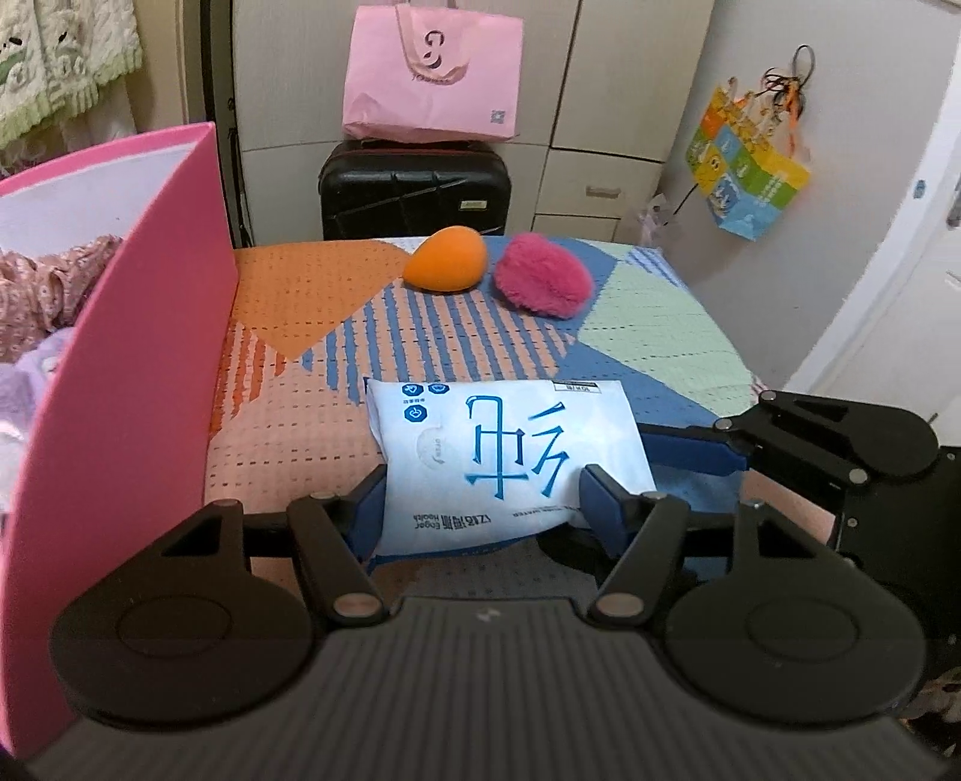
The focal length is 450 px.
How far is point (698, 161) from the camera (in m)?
0.785
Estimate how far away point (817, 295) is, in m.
0.624
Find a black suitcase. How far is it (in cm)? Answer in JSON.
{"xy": [378, 188], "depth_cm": 71.6}
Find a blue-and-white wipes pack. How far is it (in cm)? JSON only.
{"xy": [485, 462], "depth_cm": 15.3}
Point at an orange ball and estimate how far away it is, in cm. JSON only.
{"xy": [448, 261], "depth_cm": 26.2}
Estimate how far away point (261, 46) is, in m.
0.617
